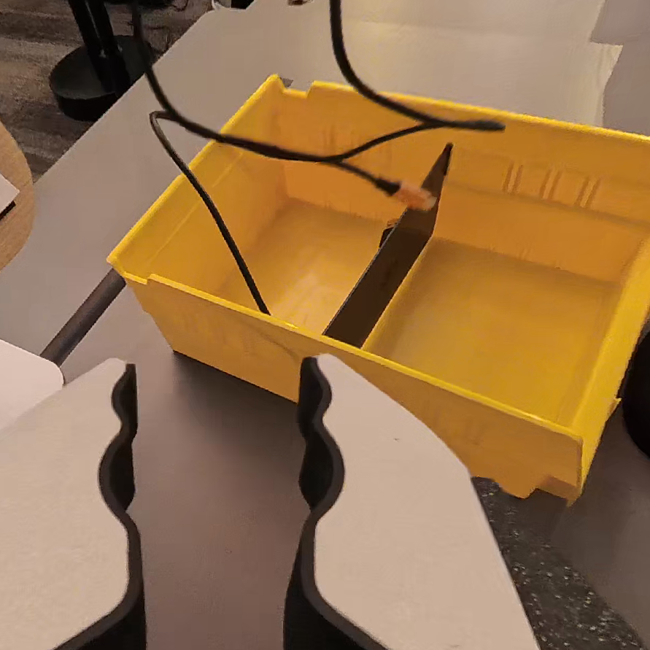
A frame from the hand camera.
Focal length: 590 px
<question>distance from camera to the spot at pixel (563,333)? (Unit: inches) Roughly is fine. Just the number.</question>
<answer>17</answer>
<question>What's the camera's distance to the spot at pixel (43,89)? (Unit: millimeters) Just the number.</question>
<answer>2099</answer>
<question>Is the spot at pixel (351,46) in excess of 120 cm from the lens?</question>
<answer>No</answer>
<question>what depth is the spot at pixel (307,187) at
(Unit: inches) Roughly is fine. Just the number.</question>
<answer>21</answer>
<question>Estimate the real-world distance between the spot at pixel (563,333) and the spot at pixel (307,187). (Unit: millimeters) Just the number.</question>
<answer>234</answer>
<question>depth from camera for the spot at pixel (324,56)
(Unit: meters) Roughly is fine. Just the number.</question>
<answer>0.69</answer>
